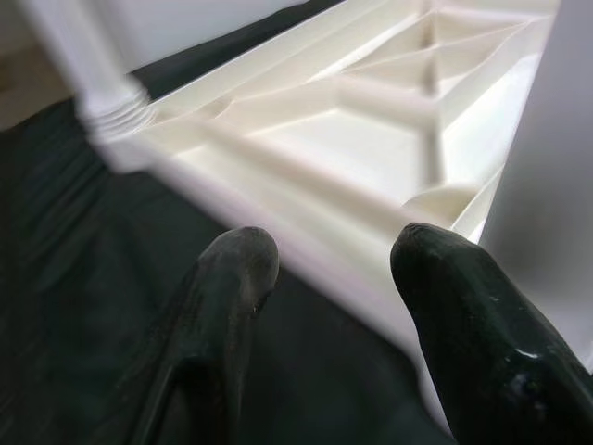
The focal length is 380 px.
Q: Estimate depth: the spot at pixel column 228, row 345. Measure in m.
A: 0.061 m or so.
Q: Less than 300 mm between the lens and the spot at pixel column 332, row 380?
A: Yep.
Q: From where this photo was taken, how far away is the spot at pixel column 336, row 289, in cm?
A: Depth: 19.9 cm.
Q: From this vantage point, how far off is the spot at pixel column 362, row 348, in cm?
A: 17.9 cm, roughly.
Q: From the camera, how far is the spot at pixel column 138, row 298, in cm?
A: It's 23.1 cm away.
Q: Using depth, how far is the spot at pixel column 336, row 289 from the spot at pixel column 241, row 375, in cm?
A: Roughly 13.6 cm.
